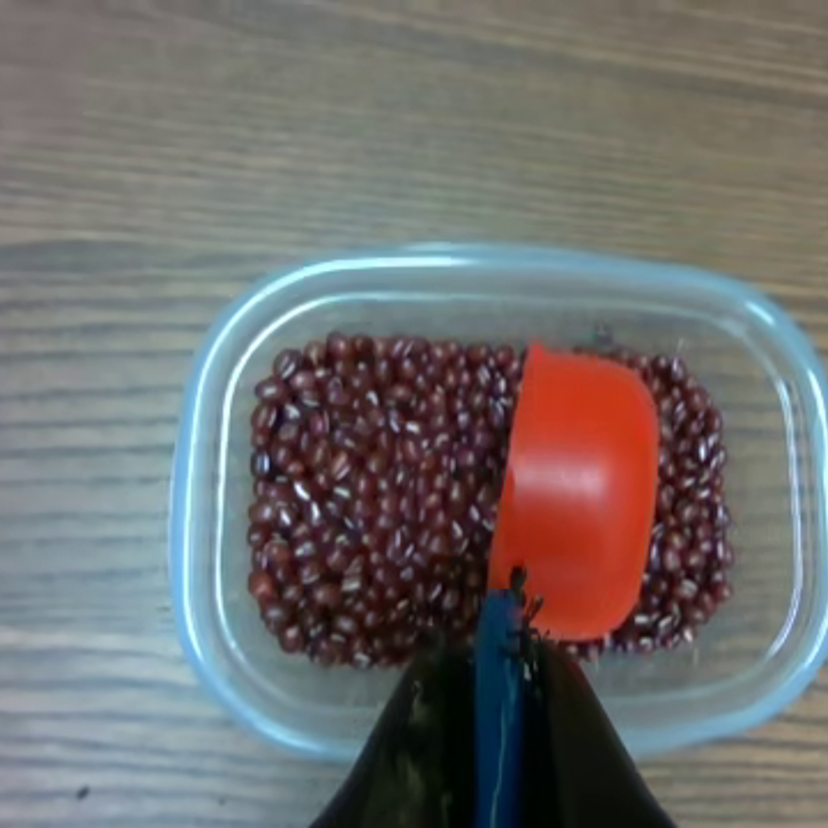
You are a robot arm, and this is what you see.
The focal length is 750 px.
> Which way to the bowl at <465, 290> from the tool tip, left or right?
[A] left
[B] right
[A] left
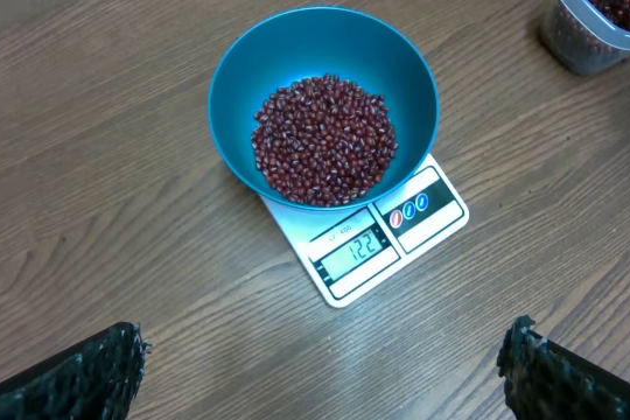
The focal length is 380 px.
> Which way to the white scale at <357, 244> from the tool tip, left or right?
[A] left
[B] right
[B] right
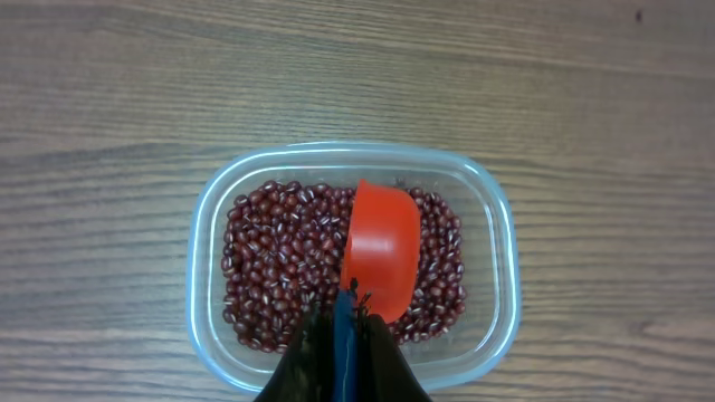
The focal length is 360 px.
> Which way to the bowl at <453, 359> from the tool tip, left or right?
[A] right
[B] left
[A] right
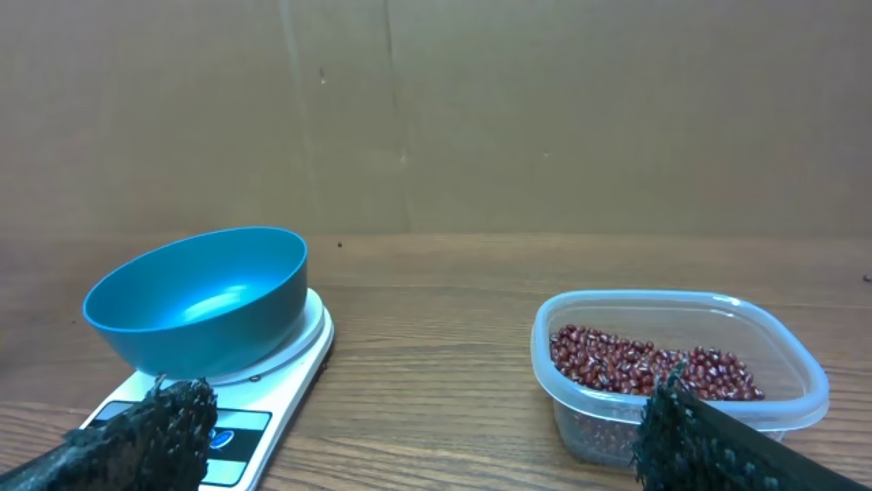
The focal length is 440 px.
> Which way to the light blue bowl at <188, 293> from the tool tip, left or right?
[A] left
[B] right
[A] left
